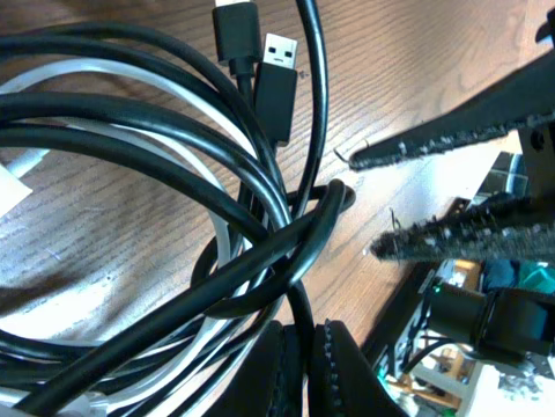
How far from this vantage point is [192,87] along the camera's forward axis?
0.362 feet

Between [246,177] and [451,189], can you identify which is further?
[451,189]

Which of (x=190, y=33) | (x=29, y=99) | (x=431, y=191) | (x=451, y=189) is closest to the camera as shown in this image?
(x=29, y=99)

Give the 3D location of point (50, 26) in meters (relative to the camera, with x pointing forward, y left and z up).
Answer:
(0.116, 0.068, 0.054)

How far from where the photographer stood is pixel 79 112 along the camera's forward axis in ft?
0.273

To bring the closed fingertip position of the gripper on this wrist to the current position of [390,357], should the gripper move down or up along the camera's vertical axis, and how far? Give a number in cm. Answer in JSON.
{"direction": "down", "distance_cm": 12.6}

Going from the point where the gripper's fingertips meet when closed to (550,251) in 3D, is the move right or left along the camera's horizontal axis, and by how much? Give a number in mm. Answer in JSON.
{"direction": "right", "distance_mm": 63}

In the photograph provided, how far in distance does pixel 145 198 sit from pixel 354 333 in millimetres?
278

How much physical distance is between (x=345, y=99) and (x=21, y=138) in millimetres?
208

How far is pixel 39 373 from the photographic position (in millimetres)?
116

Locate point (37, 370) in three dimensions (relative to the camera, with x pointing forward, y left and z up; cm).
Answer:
(11.7, 7.2, -4.8)

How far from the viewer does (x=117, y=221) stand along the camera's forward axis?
14.8 centimetres

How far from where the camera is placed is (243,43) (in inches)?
4.40

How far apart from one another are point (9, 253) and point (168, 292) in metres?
0.067

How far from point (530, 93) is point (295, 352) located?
0.084 meters

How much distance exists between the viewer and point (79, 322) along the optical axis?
0.478 feet

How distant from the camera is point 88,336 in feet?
0.491

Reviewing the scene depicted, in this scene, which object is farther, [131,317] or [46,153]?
[131,317]

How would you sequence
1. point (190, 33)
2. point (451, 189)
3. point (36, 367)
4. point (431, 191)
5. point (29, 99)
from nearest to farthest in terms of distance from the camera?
point (29, 99), point (36, 367), point (190, 33), point (431, 191), point (451, 189)

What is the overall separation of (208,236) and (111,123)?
10.6 cm

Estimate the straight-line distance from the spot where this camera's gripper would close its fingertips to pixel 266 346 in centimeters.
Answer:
2.1

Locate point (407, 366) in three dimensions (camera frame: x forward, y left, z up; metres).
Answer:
(0.414, -0.148, -0.179)

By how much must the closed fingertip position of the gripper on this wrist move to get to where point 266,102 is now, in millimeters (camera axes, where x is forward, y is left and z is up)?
(24, 10, 67)

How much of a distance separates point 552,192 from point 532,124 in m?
0.053

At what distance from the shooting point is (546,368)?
344 millimetres

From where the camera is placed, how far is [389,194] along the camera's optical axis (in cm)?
35.7

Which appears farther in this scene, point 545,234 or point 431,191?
point 431,191
